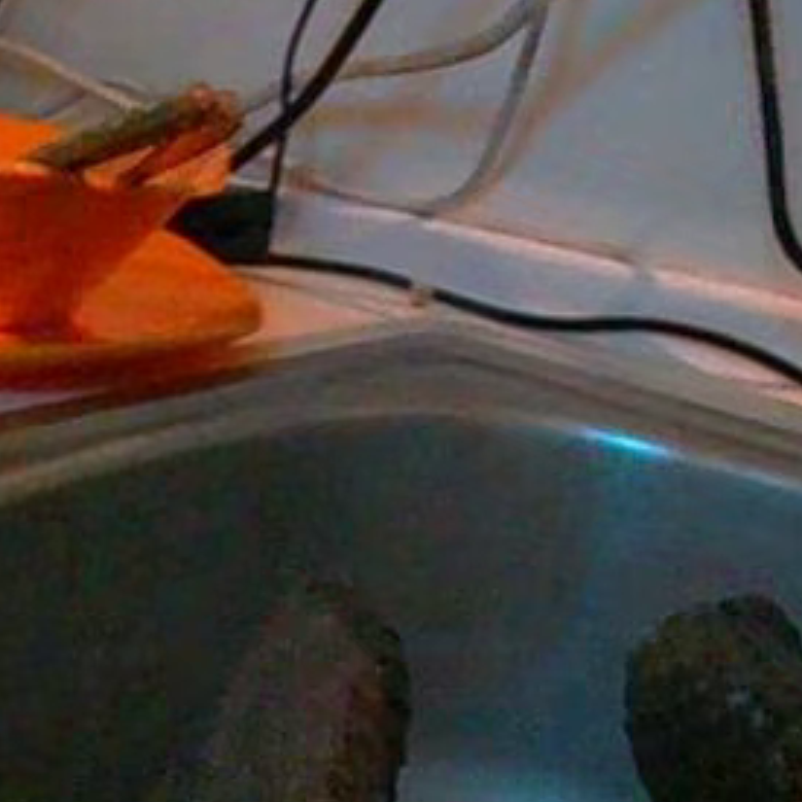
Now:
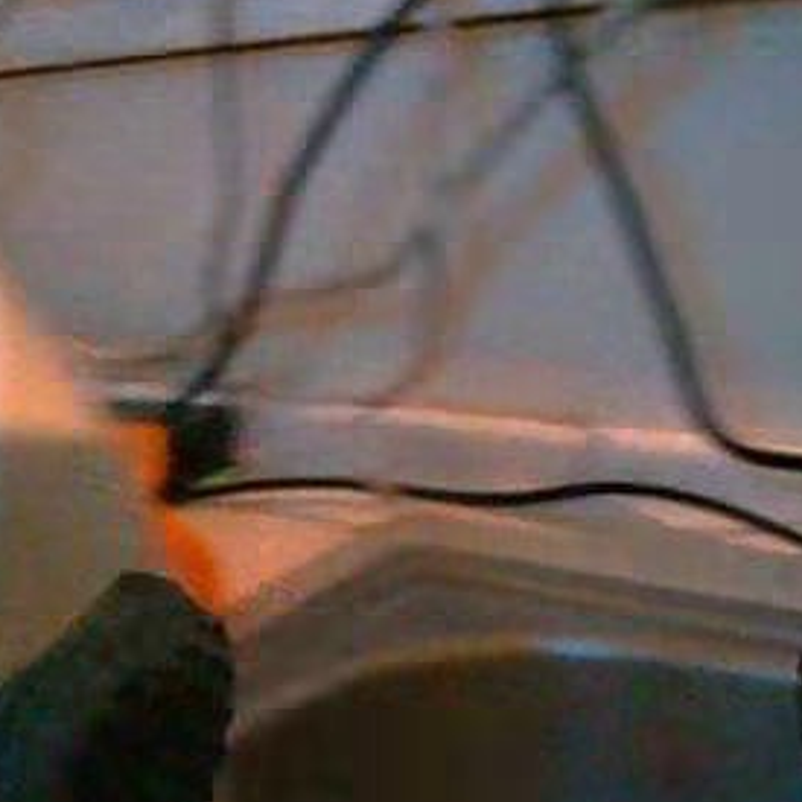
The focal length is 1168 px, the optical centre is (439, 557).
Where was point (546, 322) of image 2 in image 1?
[624, 147]
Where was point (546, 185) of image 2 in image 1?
[661, 2]
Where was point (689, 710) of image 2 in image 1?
[711, 512]
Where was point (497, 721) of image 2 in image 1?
[518, 494]
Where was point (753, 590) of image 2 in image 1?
[784, 426]
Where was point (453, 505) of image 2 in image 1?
[486, 320]
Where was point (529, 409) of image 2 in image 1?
[583, 238]
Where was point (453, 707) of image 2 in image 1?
[478, 469]
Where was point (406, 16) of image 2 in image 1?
out of view
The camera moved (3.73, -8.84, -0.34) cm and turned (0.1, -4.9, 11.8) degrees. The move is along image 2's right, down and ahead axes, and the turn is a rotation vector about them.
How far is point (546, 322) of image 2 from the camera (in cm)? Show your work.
Match in image 1: (624, 147)
Lens distortion: small
With the camera's turn undone = (624, 147) rotated by (-0.1, 4.9, -11.8) degrees = (638, 104)
Parallax in y = 104 − 322 = -218 px
Pixels from centre = 104 − 557 = -453 px
Depth = (focal length × move down − pixels from centre × move ahead) ÷ parallax = (1168 × (-8.84) − (-453) × (-0.34)) ÷ (-218) = (-10325.12 − 154.02) ÷ (-218) = -10479.14 ÷ (-218) = 48.1 cm
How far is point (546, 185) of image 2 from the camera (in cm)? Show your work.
Match in image 1: (661, 2)
Lens distortion: small
With the camera's turn undone = (661, 2) rotated by (-0.1, 4.9, -11.8) degrees = (644, -49)
Parallax in y = -49 − 185 = -234 px
Pixels from centre = -49 − 557 = -606 px
Depth = (focal length × move down − pixels from centre × move ahead) ÷ parallax = (1168 × (-8.84) − (-606) × (-0.34)) ÷ (-234) = (-10325.12 − 206.04) ÷ (-234) = -10531.16 ÷ (-234) = 45.0 cm
